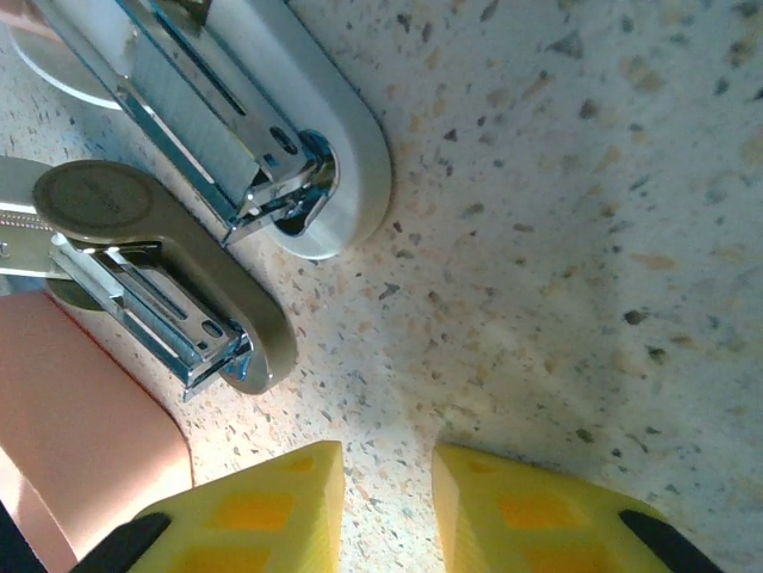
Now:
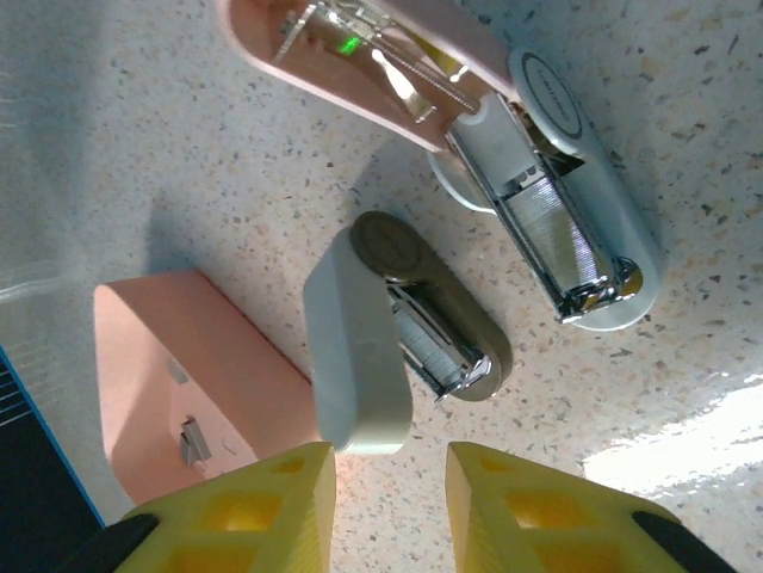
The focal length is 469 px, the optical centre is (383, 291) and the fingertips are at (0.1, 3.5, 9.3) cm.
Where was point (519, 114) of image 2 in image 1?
out of view
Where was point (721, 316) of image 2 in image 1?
[477, 197]
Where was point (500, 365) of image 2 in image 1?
[260, 341]
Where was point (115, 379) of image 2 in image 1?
out of view
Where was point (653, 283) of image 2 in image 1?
[352, 162]
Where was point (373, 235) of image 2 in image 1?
[69, 187]
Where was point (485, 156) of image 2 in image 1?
[85, 22]
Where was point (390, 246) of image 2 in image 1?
[95, 198]
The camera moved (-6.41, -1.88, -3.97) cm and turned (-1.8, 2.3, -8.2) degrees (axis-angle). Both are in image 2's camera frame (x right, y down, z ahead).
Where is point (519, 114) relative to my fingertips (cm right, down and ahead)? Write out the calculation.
In image 1: out of view, so can't triangulate
Depth ≈ 9.6 cm
Right of the camera = (x - centre x) * depth / focal length = (519 - 383) * 9.6 / 469 = 2.8 cm
Down from the camera = (y - centre y) * depth / focal length = (114 - 291) * 9.6 / 469 = -3.6 cm
From the fingertips = (right, down, depth) - fingertips = (2.8, -3.6, 9.6) - (0.1, 3.5, 9.3) = (2.7, -7.1, 0.3) cm
Between the fingers? no
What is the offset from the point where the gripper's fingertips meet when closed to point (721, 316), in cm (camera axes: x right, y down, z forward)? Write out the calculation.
In image 1: (477, 197)
Lens distortion: small
Corrected for the turn = (477, 197) rotated by (1.8, -2.3, 8.2) degrees = (472, 195)
Shift in x = 472 - 721 = -249 px
Pixels from centre = 472 - 383 = 89 px
Depth = (focal length * move right - pixels from centre * move ahead) / shift = (469 * (-6.41) - 89 * (-3.97)) / (-249) = (-3006.29 - (-353.33)) / (-249) = -2652.96 / (-249) = 10.7 cm
Right of the camera = (x - centre x) * depth / focal length = (721 - 383) * 10.7 / 469 = 7.7 cm
Down from the camera = (y - centre y) * depth / focal length = (316 - 291) * 10.7 / 469 = 0.6 cm
From the fingertips = (right, down, depth) - fingertips = (7.7, 0.6, 10.7) - (0.1, 3.5, 9.3) = (7.6, -2.9, 1.4) cm
Between the fingers? no
